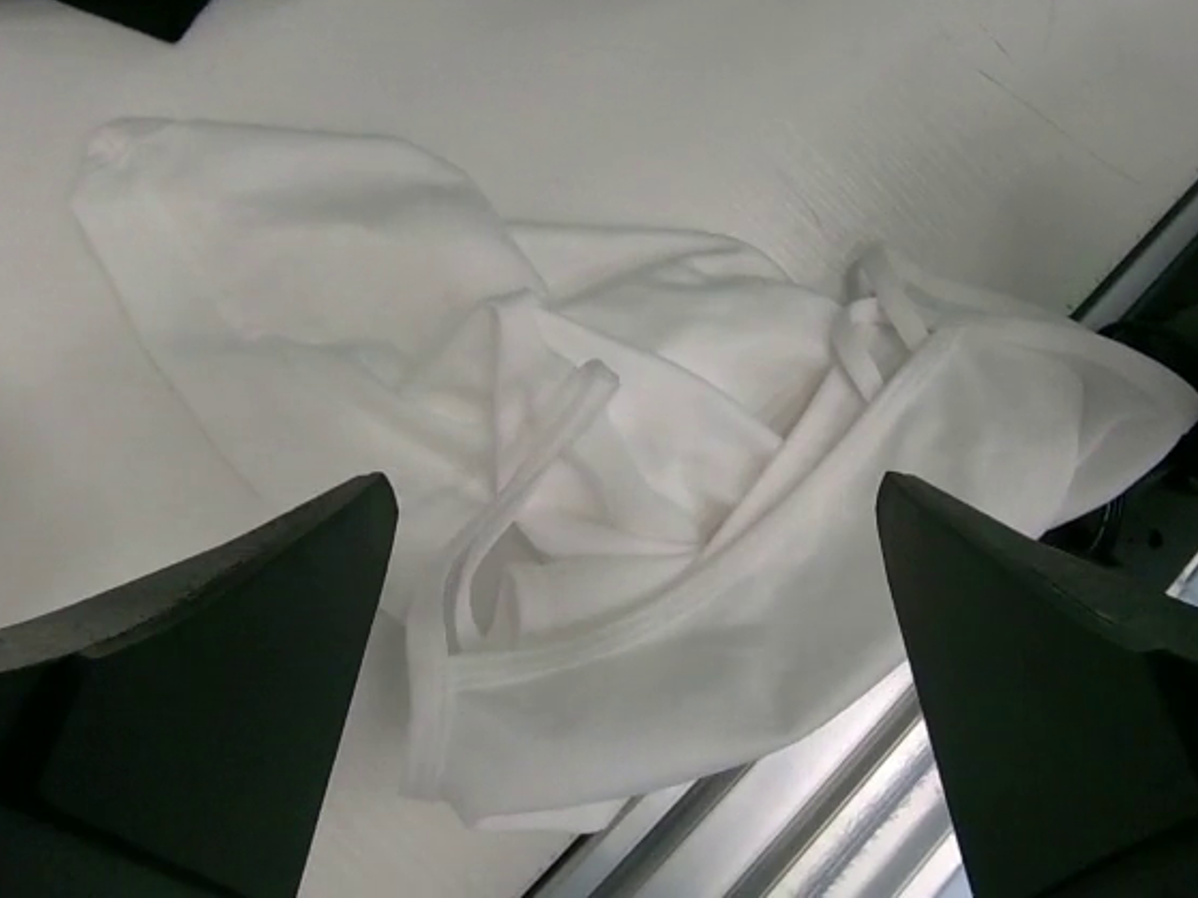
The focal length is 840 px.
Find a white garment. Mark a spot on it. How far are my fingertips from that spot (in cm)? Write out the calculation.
Where the fingertips would meet: at (632, 494), depth ~ 14.9 cm
White garment: at (633, 436), depth ~ 24.1 cm
Forward = object depth - fingertip depth = 24.1 - 14.9 = 9.2 cm
Right of the fingertips ~ -0.1 cm
Down from the fingertips ~ -0.6 cm
Distance = sqrt(forward**2 + right**2 + down**2) = sqrt(9.2**2 + (-0.1)**2 + (-0.6)**2) = 9.2 cm
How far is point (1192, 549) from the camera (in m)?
0.286
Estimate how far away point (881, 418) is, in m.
0.255
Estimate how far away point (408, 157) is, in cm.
27.8
